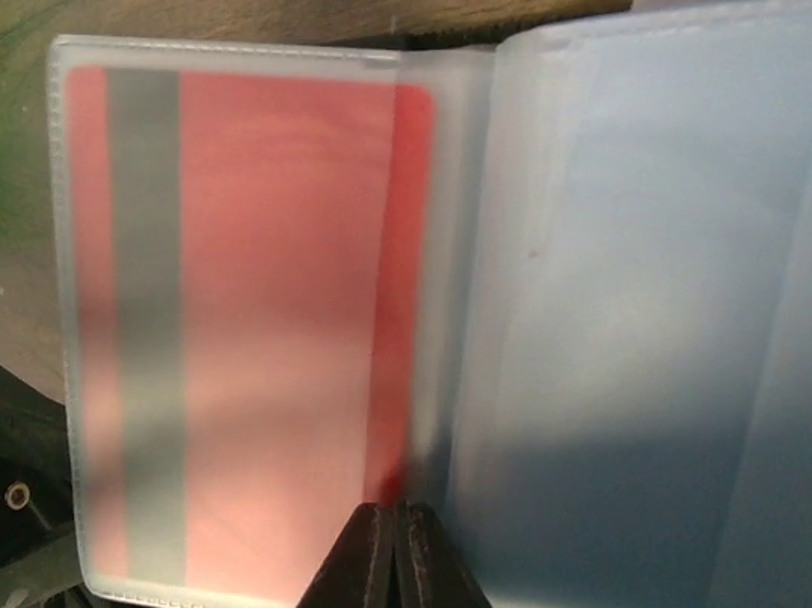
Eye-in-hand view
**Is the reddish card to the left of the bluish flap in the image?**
Yes, it's on the left.

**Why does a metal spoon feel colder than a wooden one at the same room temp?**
Metal conducts heat away from your hand faster than wood does.

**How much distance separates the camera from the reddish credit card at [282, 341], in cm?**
9.3

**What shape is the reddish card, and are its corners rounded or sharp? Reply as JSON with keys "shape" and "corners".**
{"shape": "rectangle", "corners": "rounded"}

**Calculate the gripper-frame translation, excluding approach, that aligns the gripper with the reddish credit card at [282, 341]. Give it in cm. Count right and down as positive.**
[-1.7, -3.0]

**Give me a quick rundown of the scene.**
A clear plastic holder lies open, with a reddish card bearing a dark stripe tucked in its left side. The right side is a bluish-grey plastic flap, and there's a brown, wood-like surface behind. Dark gripper tips poke in at the bottom edge.

